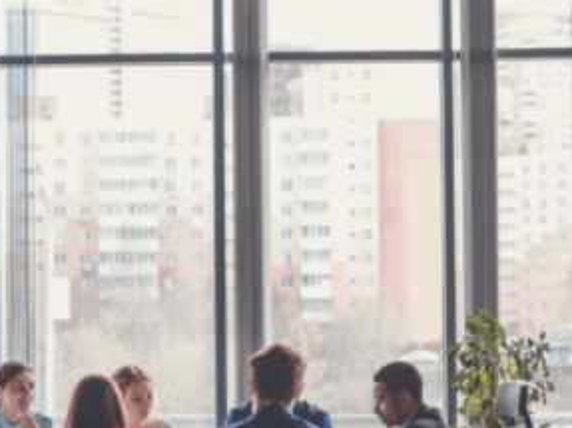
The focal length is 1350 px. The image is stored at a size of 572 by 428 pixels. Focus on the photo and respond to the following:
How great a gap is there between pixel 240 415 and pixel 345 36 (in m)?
2.71

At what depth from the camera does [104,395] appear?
4998 millimetres

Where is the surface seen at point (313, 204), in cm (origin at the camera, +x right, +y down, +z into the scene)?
(16, -6, 821)

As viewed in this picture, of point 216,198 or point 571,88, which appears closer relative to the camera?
point 571,88

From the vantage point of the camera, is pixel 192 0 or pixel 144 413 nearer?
pixel 144 413

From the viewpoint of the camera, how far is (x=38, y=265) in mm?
7961

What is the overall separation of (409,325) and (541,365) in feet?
2.91

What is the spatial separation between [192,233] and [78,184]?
2.46 feet

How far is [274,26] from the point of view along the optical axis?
8199 mm

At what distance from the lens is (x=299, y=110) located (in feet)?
26.9

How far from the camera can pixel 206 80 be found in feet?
26.8

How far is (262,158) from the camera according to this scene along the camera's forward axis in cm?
809

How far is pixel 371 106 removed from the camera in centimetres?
826

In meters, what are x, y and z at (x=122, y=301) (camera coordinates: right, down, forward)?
(-0.99, 0.53, 8.17)

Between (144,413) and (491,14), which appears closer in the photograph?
(144,413)

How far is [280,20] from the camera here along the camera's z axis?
8198 millimetres

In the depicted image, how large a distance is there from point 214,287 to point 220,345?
13.8 inches

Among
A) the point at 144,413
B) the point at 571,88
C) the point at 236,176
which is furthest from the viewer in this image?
the point at 236,176

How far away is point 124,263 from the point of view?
322 inches

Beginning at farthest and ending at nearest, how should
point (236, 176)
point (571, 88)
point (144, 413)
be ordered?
point (236, 176)
point (144, 413)
point (571, 88)

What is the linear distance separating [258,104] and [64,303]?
1665 millimetres

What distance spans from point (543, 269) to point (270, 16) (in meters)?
2.18

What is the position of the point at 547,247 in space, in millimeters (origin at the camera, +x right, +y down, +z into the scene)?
(1493, 202, 8074)
